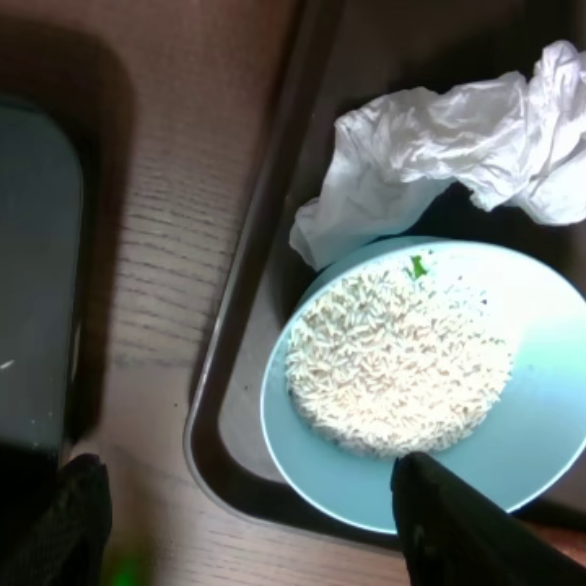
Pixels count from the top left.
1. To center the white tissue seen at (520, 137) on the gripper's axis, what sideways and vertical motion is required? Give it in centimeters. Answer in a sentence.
The gripper should go 8.4 cm to the right and 4.5 cm up.
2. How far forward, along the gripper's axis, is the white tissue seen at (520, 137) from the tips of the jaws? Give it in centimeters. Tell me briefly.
9.4 cm along the approach axis.
